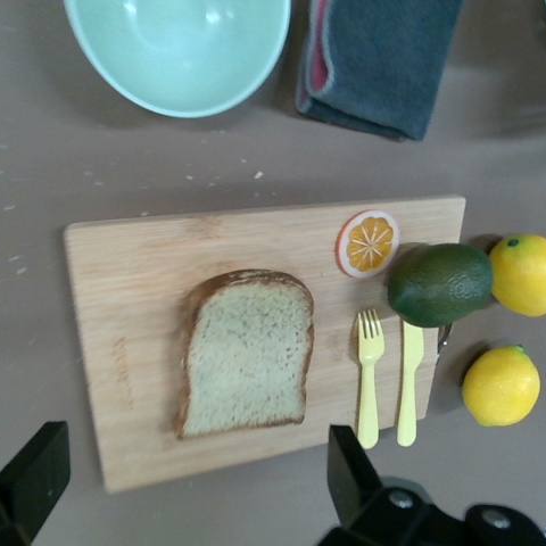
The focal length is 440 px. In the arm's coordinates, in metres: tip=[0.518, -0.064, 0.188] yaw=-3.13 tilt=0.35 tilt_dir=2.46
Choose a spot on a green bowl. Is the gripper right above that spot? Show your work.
Green bowl: pixel (181, 57)
Where the gripper would land: (148, 280)
Error right in the image ≈ 0.031 m
Error up in the image ≈ 0.149 m
Image right, in the arm's axes = (cos(yaw), sin(yaw)) = (cos(-3.13), sin(-3.13)) = (-1.000, -0.012)
Image up, in the arm's axes = (-sin(yaw), cos(yaw)) = (0.012, -1.000)
Move = error right * image right + error up * image up = 0.031 * (-1.000, -0.012) + 0.149 * (0.012, -1.000) = (-0.029, -0.149) m
New position = tip + move = (0.518, -0.064) + (-0.029, -0.149) = (0.489, -0.213) m
Length of the move = sqrt((-0.029)^2 + (-0.149)^2) = 0.152 m
Lined up (within 0.02 m)? 0.152 >= 0.02, so no
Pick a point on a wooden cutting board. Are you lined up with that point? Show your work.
Wooden cutting board: pixel (135, 266)
Where the gripper would land: (148, 280)
Error right in the image ≈ -0.008 m
Error up in the image ≈ 0.012 m
Image right, in the arm's axes = (cos(yaw), sin(yaw)) = (cos(-3.13), sin(-3.13)) = (-1.000, -0.012)
Image up, in the arm's axes = (-sin(yaw), cos(yaw)) = (0.012, -1.000)
Move = error right * image right + error up * image up = -0.008 * (-1.000, -0.012) + 0.012 * (0.012, -1.000) = (0.008, -0.012) m
New position = tip + move = (0.518, -0.064) + (0.008, -0.012) = (0.526, -0.076) m
Length of the move = sqrt(0.008^2 + (-0.012)^2) = 0.014 m
Lined up (within 0.02 m)? 0.014 < 0.02, so yes
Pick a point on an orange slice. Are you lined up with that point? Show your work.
Orange slice: pixel (366, 249)
Where the gripper would land: (148, 280)
Error right in the image ≈ 0.178 m
Error up in the image ≈ 0.009 m
Image right, in the arm's axes = (cos(yaw), sin(yaw)) = (cos(-3.13), sin(-3.13)) = (-1.000, -0.012)
Image up, in the arm's axes = (-sin(yaw), cos(yaw)) = (0.012, -1.000)
Move = error right * image right + error up * image up = 0.178 * (-1.000, -0.012) + 0.009 * (0.012, -1.000) = (-0.178, -0.011) m
New position = tip + move = (0.518, -0.064) + (-0.178, -0.011) = (0.340, -0.075) m
Length of the move = sqrt((-0.178)^2 + (-0.011)^2) = 0.178 m
Lined up (within 0.02 m)? 0.178 >= 0.02, so no
